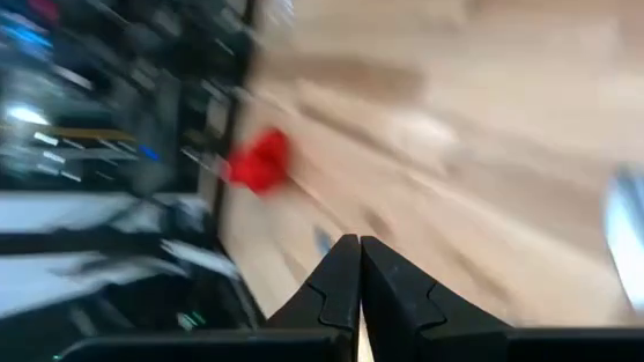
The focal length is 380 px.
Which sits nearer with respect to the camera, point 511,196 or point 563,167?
point 563,167

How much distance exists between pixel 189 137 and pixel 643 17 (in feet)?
3.41

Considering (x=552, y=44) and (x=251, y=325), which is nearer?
(x=552, y=44)

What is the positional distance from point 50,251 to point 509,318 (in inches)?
28.26

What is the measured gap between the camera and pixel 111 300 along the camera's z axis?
97.8 cm

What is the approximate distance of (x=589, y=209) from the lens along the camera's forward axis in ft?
0.69

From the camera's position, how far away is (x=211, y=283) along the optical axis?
0.84 metres

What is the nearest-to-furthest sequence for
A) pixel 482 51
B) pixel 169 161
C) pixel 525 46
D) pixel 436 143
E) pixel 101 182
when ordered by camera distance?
1. pixel 525 46
2. pixel 482 51
3. pixel 436 143
4. pixel 169 161
5. pixel 101 182

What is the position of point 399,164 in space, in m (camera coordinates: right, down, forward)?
(0.072, -0.015, 0.348)

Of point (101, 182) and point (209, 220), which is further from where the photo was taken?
point (101, 182)

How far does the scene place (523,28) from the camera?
0.25m

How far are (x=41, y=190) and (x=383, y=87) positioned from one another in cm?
385.2

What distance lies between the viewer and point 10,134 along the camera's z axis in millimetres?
2851

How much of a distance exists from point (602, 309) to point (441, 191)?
13.4 centimetres

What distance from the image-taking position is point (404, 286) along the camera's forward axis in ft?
0.24

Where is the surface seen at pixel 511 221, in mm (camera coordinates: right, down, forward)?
(129, 28, 252)

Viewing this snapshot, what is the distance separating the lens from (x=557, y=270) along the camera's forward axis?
224mm

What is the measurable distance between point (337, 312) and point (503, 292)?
23.3 centimetres

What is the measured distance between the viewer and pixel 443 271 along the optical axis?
0.30 metres

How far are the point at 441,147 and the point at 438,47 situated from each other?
0.08 metres

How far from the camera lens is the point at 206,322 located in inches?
34.17

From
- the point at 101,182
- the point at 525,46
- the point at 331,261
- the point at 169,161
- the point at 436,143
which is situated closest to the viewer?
the point at 331,261

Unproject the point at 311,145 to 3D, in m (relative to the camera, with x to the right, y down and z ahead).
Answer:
(-0.013, -0.046, 0.490)
